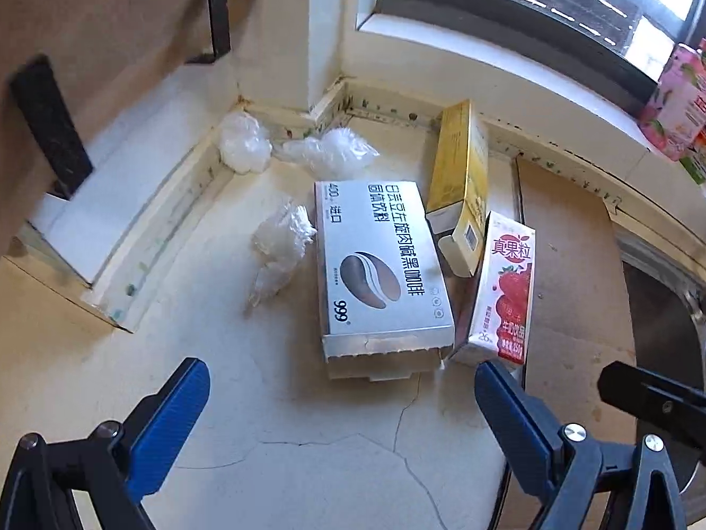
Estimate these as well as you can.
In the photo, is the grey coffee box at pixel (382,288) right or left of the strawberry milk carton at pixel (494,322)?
Left.
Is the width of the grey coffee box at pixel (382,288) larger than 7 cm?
Yep.
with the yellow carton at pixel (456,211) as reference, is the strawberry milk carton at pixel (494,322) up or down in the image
Down.
